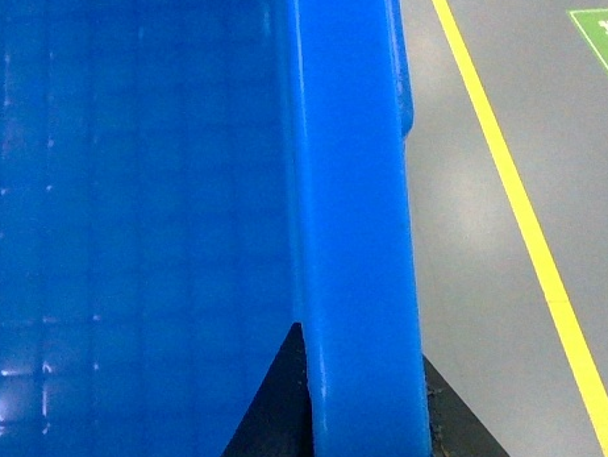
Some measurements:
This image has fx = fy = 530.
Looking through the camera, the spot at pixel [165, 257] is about 24 centimeters away.
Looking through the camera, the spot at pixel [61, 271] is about 24 centimeters away.
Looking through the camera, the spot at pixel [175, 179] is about 24 centimeters away.
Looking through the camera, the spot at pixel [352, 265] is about 7 centimeters away.
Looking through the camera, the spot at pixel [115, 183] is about 24 centimeters away.
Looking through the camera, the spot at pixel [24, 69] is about 25 centimeters away.
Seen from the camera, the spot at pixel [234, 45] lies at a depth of 25 centimeters.
